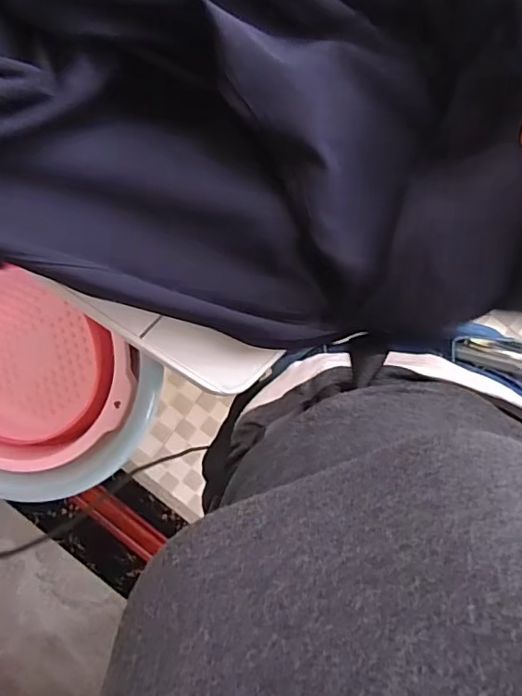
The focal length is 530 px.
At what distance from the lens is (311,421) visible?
1.225 ft

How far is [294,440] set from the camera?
1.219 feet

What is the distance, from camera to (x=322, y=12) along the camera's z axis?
13.87 inches

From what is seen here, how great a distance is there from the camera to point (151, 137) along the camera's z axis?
14.91 inches

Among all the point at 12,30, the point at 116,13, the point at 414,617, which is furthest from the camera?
the point at 12,30

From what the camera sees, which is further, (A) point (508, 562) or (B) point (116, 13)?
(B) point (116, 13)

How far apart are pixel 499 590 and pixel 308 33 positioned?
35.9cm

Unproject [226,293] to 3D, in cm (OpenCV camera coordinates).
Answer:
(-2.7, -4.8, 41.7)

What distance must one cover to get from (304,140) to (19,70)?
19.6 centimetres

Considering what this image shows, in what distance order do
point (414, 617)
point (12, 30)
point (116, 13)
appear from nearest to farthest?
1. point (414, 617)
2. point (116, 13)
3. point (12, 30)

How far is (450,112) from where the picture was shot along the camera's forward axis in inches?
14.34

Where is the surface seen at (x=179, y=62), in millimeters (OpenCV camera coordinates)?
(-58, -206, 357)

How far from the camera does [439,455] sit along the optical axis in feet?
0.80

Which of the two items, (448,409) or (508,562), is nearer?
(508,562)

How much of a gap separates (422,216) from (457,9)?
14.0 cm

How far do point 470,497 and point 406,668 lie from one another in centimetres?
6.8

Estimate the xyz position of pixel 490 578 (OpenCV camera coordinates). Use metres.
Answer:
(0.082, 0.079, 0.194)

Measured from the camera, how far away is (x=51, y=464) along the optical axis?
33.14 inches

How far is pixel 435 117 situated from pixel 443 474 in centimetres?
26.7

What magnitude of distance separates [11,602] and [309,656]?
159.5cm

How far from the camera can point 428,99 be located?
36.5cm

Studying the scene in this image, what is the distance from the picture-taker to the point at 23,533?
4.961 ft
